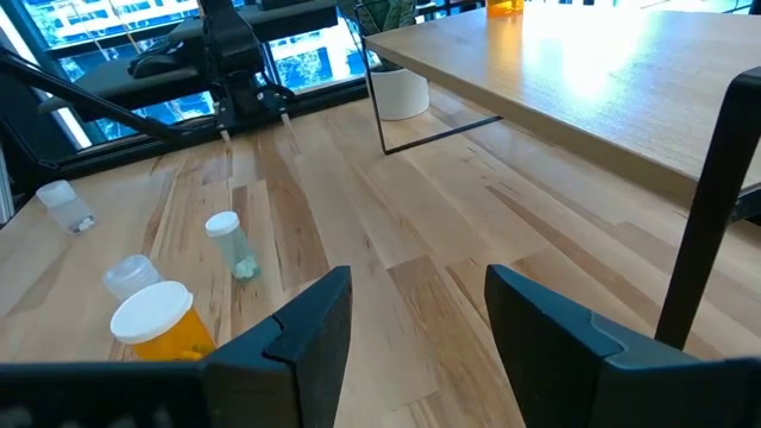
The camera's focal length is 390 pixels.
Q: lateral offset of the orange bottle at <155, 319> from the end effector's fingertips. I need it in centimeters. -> 15.0 left
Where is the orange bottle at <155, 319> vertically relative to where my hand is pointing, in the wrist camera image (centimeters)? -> 8.4 down
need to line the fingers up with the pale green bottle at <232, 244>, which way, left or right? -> left
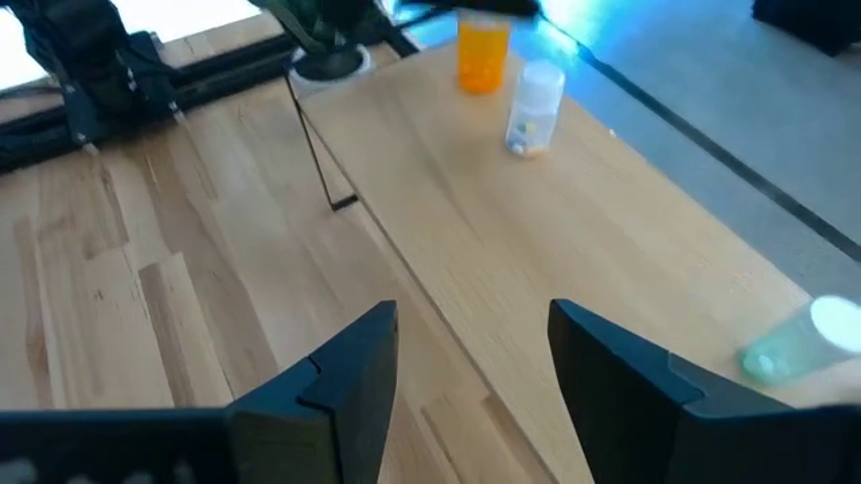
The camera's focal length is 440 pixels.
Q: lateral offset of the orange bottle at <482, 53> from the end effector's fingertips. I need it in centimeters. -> 2.4 right
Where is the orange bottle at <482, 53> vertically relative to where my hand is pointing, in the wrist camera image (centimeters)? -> 7.6 up
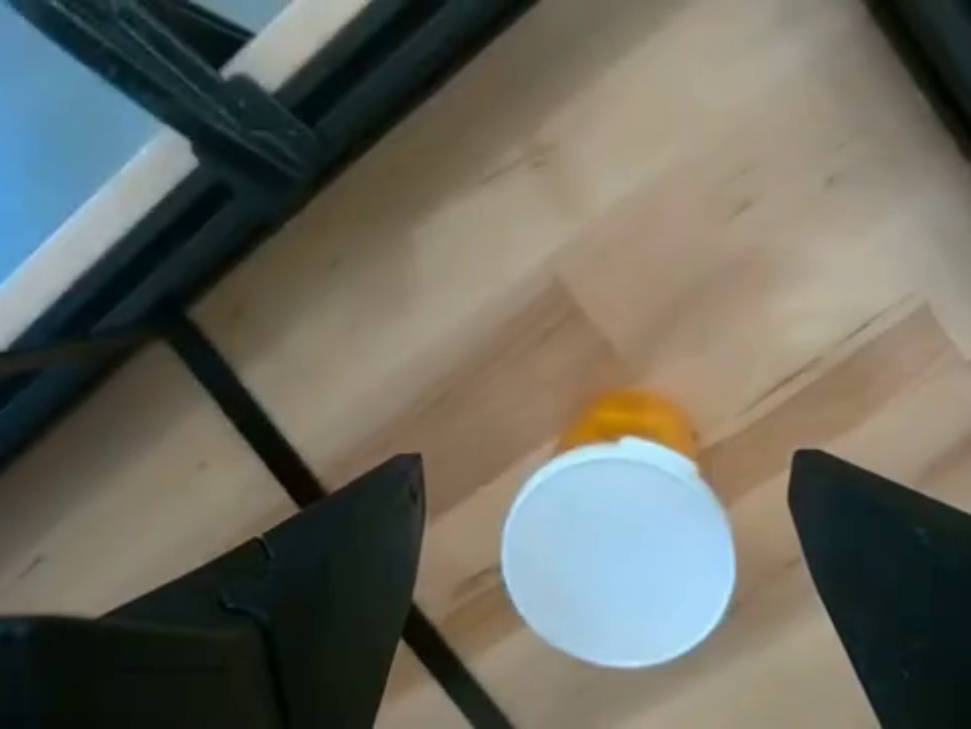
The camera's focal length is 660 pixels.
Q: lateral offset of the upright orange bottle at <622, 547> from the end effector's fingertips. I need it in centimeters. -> 0.3 right
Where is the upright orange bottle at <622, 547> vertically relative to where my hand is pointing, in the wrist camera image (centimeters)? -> 2.1 down
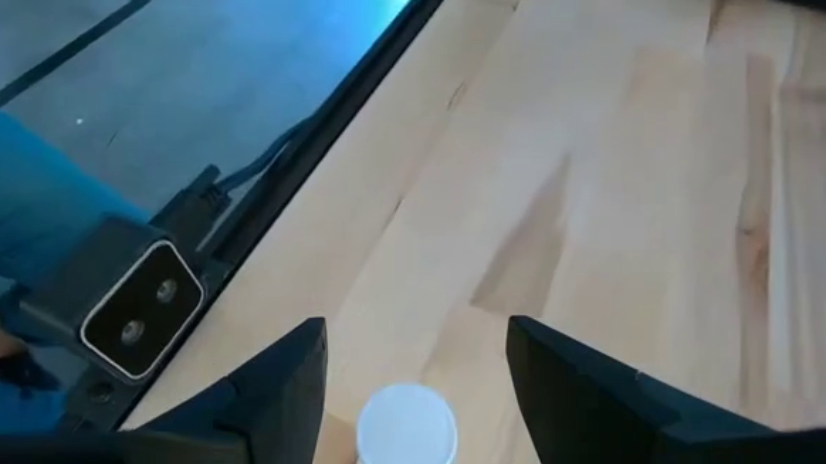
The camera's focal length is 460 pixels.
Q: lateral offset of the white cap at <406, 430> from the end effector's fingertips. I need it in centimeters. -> 0.4 left
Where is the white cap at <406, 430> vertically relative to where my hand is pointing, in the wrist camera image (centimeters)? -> 2.8 down
